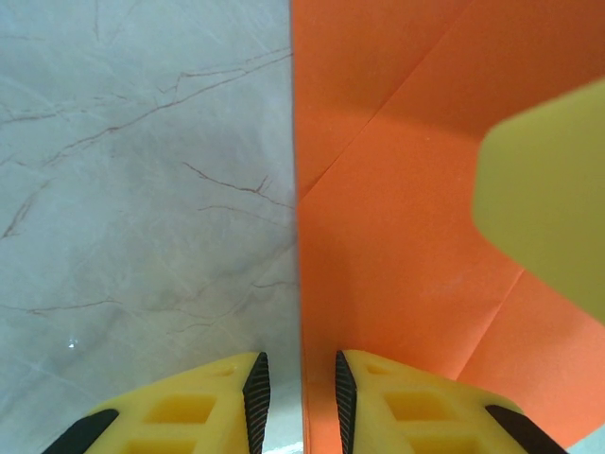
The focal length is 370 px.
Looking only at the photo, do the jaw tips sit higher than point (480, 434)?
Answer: yes
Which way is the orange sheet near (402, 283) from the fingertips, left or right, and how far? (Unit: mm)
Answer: 26 millimetres to the right
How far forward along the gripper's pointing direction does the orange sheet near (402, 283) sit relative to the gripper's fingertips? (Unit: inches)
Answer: 0.4 inches
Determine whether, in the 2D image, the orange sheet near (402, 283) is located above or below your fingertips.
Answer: above
